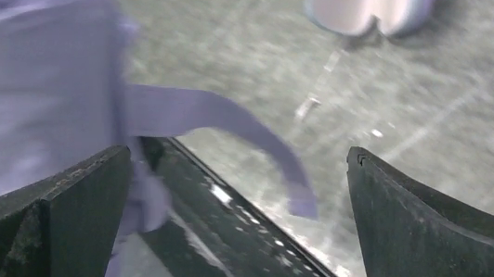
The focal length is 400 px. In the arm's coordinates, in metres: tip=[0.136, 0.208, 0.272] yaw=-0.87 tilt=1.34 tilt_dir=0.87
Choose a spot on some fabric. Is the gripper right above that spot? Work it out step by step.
Fabric: pixel (11, 31)
Going straight down, the gripper lands at: (421, 223)
Gap right in the picture: about -0.038 m
Gap up in the picture: about 0.031 m
Picture right, in the arm's axes = (cos(yaw), sin(yaw)) = (cos(-0.87), sin(-0.87)) = (0.645, -0.764)
Picture up, in the arm's axes = (-sin(yaw), cos(yaw)) = (0.764, 0.645)
Move = gap right * picture right + gap up * picture up = -0.038 * (0.645, -0.764) + 0.031 * (0.764, 0.645) = (-0.001, 0.049) m
Goal = tip + move = (0.136, 0.208) + (-0.001, 0.049) = (0.135, 0.257) m
Distance to move = sqrt((-0.001)^2 + 0.049^2) = 0.049 m
Lined up (within 0.02 m)? 0.049 >= 0.02, so no
